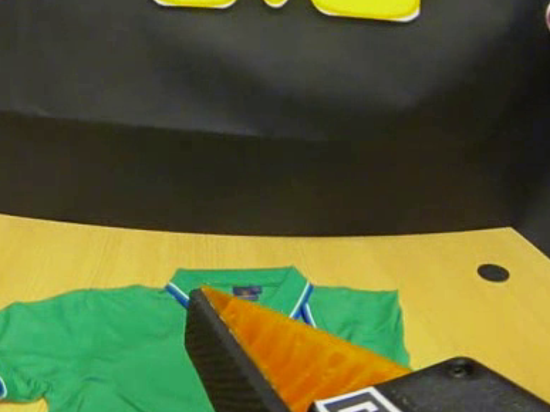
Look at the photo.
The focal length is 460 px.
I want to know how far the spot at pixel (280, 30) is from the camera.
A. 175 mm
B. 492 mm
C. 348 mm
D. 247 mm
B
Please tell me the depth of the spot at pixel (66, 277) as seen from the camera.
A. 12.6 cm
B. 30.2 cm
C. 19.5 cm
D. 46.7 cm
D
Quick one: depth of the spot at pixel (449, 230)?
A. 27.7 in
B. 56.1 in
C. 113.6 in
A
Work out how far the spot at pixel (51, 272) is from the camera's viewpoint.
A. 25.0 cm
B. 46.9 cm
B
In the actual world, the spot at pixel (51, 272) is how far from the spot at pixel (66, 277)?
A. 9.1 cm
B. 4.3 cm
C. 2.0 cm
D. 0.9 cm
C
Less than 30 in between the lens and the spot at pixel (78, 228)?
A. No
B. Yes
B
